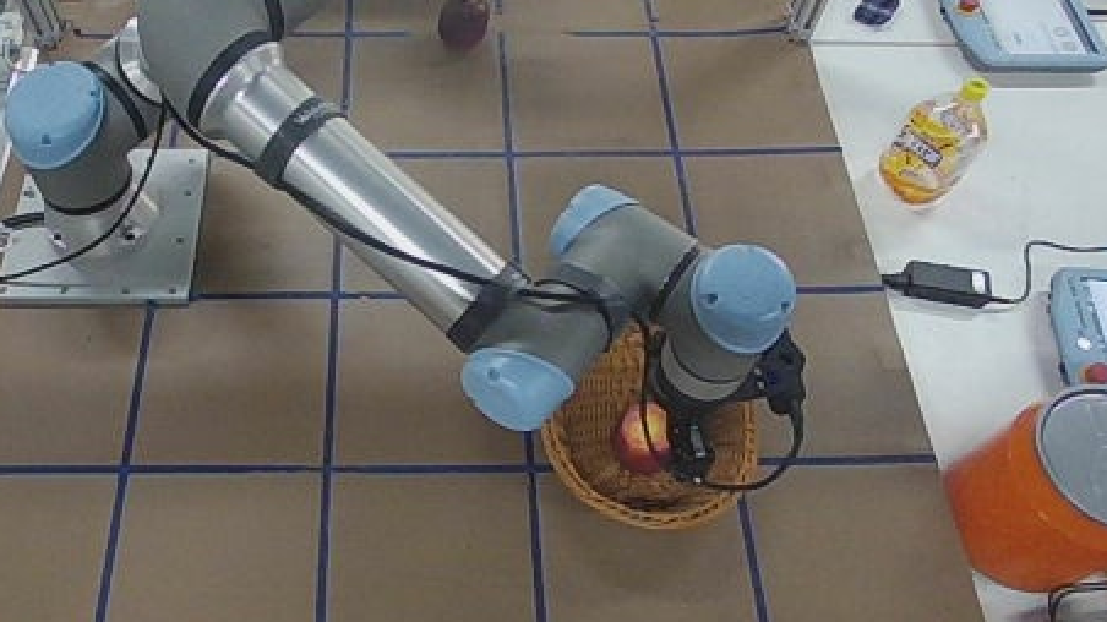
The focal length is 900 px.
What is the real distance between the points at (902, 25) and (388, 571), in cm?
127.7
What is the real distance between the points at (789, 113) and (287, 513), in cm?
92.7
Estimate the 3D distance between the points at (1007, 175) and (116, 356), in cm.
132.6
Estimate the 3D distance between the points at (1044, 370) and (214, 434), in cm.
108.8
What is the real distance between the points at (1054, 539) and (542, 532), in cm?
52.7
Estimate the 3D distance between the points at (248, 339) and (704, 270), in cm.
64.2
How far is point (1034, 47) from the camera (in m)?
1.46
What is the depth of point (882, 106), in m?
1.44
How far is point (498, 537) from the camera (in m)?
1.02
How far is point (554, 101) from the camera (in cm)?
135.4
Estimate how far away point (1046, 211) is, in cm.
134.1
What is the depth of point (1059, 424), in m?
0.94
